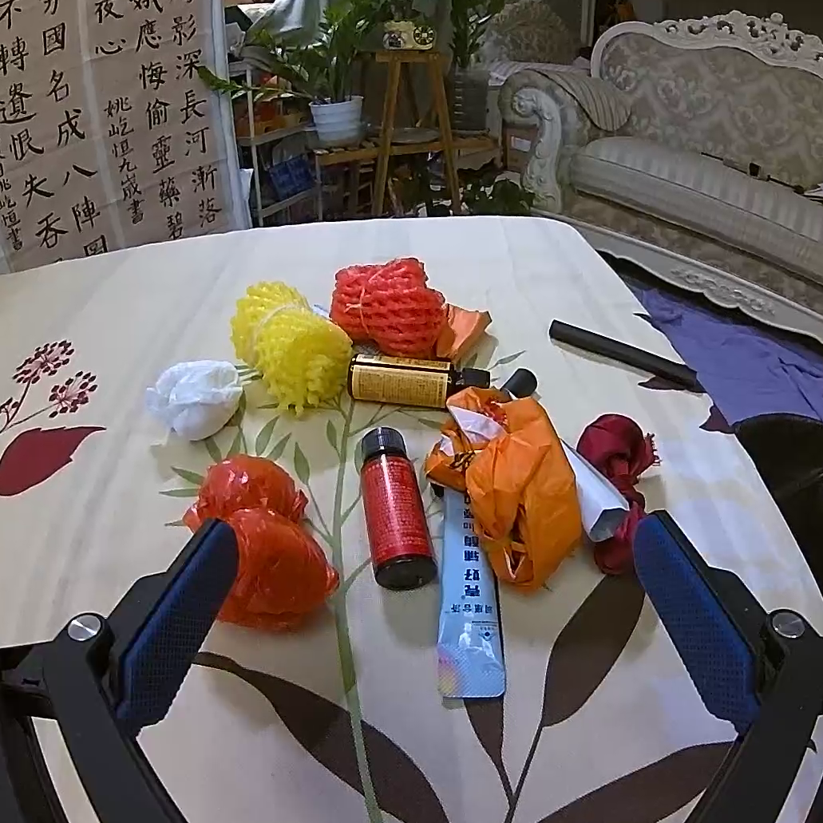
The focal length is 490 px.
**Question:** Putting the red bottle near [398, 536] and the black tube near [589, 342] in a lunchbox without changing their sideways order in the image, on which side does the black tube end up: right or left?
**Answer:** Right

**Question:** If the red bottle near [398, 536] were knocked directly away from the black tube, would it slide toward the right or left edge of the picture?
**Answer:** Left

**Question:** A horizontal line sweeps down the photo from the top edge. Which of the red bottle near [398, 536] or the black tube does it touch first?
**Answer:** The black tube

